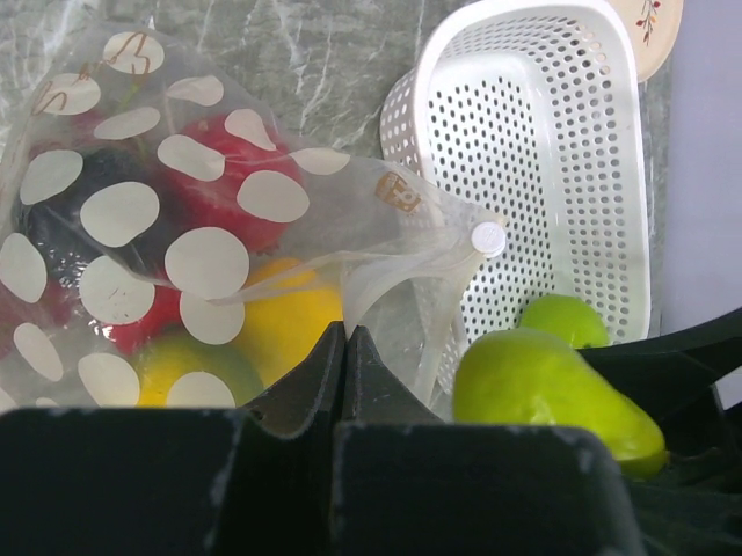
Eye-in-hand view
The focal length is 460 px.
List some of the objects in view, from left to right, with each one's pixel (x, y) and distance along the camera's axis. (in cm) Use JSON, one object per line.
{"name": "dark purple fruit", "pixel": [52, 225], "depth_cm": 19.0}
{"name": "red fruit", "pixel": [53, 309], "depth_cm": 19.2}
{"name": "red fruit", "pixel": [77, 133], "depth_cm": 22.4}
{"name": "red fruit", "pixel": [164, 314], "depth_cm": 18.4}
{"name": "yellow fruit", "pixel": [173, 370], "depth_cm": 18.4}
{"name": "red fruit", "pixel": [215, 203], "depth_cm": 20.0}
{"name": "yellow fruit", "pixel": [277, 334], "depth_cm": 18.5}
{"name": "white plastic basket", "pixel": [526, 111], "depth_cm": 43.6}
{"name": "green apple", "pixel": [570, 319], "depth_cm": 42.6}
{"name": "beige floral plate", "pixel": [653, 26], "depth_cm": 51.2}

